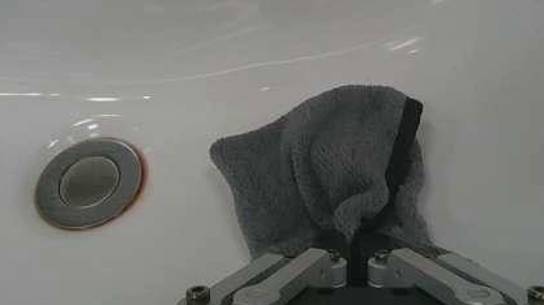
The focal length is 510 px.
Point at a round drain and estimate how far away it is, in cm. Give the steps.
Position in the image: (89, 184)
Endpoints: (37, 209), (139, 158)
Size in pixels = sqrt((139 - 37)^2 + (209 - 158)^2) = 114 px
Actual size ≈ 5.9 cm
Depth = focal length * actual size / size in pixels = 510 * 5.9 / 114 = 26.4 cm
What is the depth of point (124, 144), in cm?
29.0
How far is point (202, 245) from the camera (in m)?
0.256
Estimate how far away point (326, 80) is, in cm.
27.6
